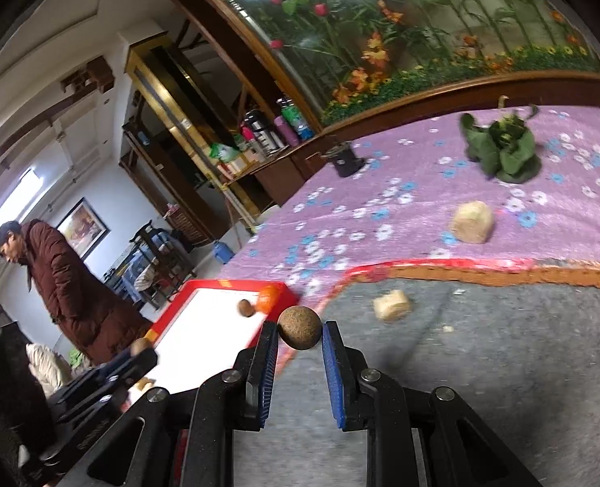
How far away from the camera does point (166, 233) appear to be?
11.142 feet

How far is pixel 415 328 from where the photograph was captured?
16.4 centimetres

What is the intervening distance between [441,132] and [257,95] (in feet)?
4.549

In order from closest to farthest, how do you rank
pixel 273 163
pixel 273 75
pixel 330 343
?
pixel 330 343 → pixel 273 75 → pixel 273 163

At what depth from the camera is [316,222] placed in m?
0.420

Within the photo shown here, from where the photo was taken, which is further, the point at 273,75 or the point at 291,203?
the point at 273,75

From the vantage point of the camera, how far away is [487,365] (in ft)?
0.359

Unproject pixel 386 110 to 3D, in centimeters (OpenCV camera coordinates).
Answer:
(43.1, -67.9, 108.3)

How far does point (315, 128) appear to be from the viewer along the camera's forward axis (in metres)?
1.425

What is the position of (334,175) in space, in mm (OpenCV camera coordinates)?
(79, -157, 557)

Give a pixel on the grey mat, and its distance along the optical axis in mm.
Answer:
[473, 369], 114 mm

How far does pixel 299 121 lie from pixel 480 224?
145.7 cm

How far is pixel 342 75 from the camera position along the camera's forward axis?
1146 mm

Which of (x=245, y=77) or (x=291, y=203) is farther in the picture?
(x=245, y=77)

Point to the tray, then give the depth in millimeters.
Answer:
(194,337), 326 millimeters

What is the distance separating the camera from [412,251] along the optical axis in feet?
0.770

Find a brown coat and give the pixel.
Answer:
[60, 285]

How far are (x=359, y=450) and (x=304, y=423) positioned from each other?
5.0cm

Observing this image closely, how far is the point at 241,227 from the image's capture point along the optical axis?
3.109m

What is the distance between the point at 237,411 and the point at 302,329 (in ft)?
0.178
